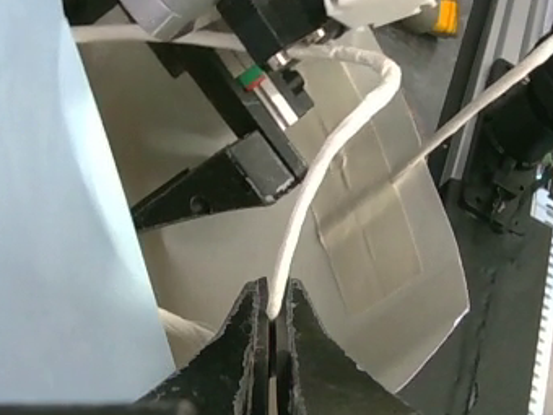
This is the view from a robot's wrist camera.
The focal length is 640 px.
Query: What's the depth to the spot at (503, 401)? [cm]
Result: approximately 49.1 centimeters
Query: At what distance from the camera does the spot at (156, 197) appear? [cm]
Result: approximately 23.2 centimeters
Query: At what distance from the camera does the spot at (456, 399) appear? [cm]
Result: approximately 47.7 centimeters
